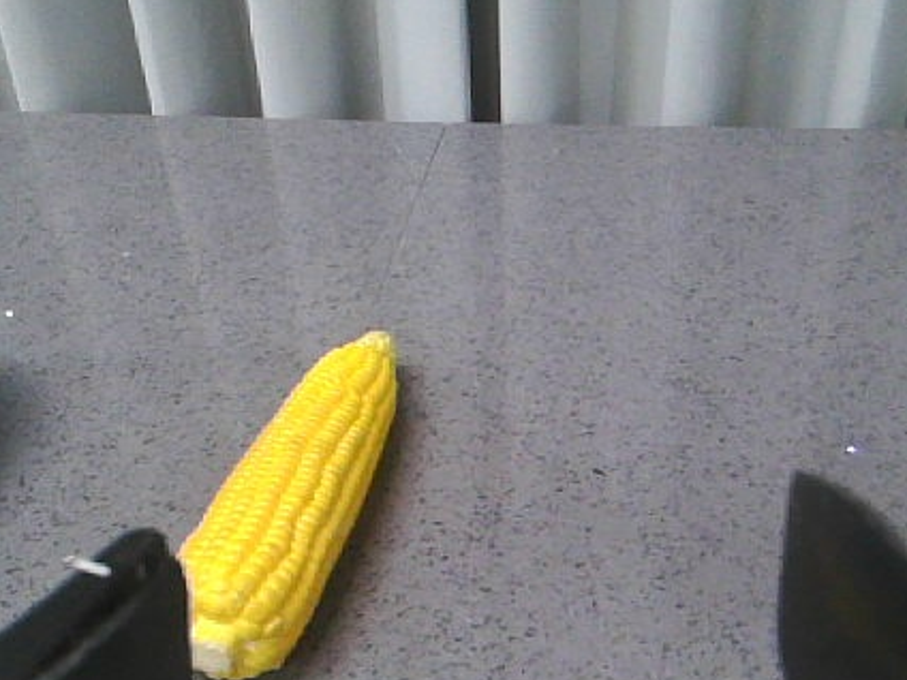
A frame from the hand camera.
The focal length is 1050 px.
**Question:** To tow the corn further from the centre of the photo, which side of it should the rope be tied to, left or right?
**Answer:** Left.

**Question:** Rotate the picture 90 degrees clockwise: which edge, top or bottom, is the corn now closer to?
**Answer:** Top.

